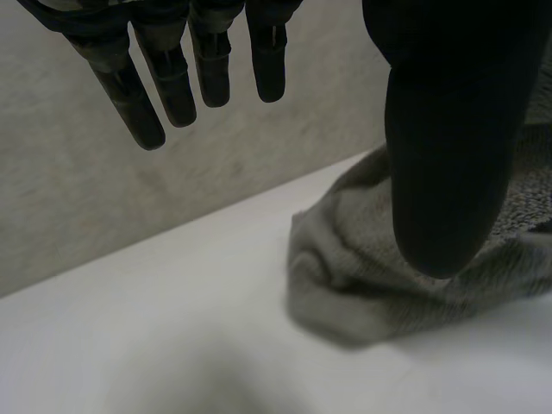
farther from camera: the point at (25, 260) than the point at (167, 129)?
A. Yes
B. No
B. No
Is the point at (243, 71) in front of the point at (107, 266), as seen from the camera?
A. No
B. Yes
A. No
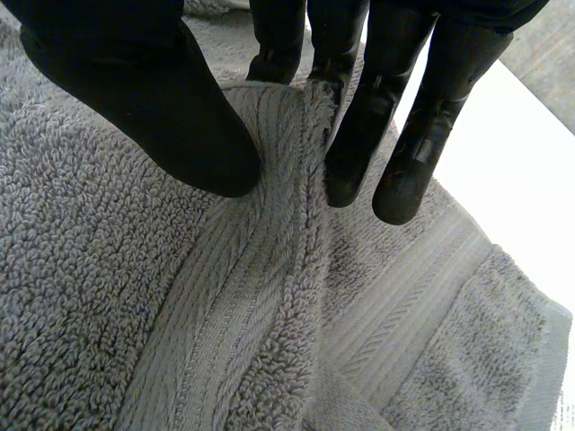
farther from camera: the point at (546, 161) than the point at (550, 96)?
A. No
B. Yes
A. No
